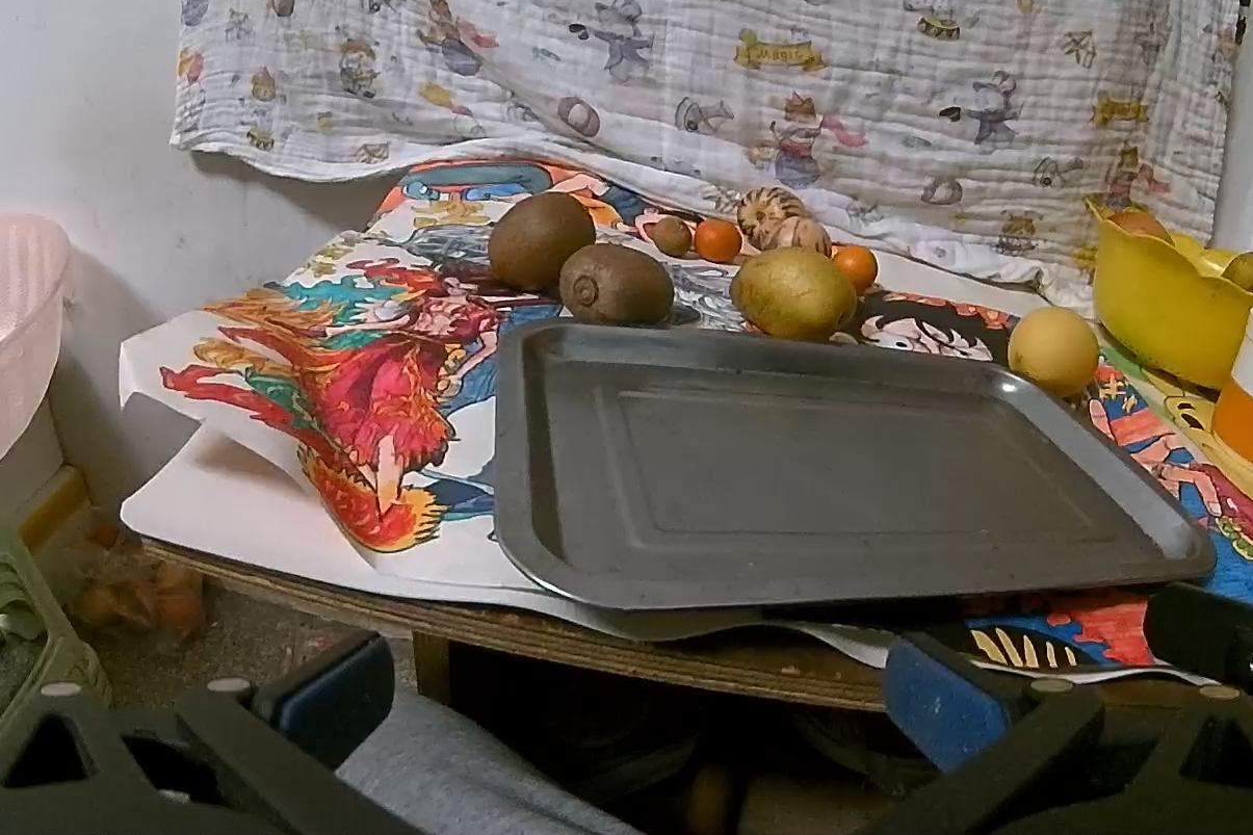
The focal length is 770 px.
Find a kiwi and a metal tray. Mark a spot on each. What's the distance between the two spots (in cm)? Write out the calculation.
Kiwi: pixel (542, 230), depth ≈ 41.6 cm
Metal tray: pixel (663, 469), depth ≈ 29.8 cm
Difference across the image ≈ 14.6 cm
Depth difference = 41.6 - 29.8 = 11.8 cm
Distance = √(difference across the image² + depth difference²) = √(14.6² + 11.8²) = 18.8 cm
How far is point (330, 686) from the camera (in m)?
0.11
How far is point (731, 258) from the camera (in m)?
0.54
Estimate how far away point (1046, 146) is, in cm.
55.8
